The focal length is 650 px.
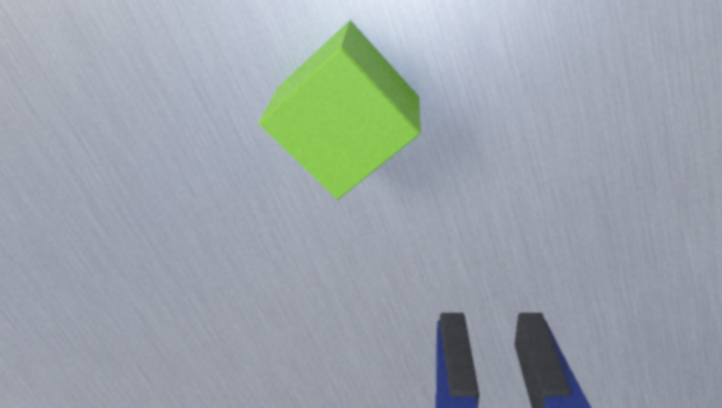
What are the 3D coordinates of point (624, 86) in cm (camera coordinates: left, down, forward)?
(-7.3, -3.3, 17.8)

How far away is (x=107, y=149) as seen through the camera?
19.8cm

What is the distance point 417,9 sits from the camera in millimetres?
173

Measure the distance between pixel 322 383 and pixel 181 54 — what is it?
0.126 meters

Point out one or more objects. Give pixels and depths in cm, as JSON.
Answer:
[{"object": "block", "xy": [343, 111], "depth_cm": 15.7}]

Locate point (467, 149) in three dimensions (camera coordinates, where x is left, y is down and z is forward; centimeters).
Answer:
(-3.1, -1.6, 19.1)

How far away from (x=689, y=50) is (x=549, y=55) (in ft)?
0.122

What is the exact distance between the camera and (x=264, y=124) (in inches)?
6.30

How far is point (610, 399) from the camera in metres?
0.234

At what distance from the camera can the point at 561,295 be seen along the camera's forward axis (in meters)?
0.213

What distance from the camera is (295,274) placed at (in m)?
0.216

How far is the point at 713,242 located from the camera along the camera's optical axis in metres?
0.200

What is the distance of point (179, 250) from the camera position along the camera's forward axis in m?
0.214
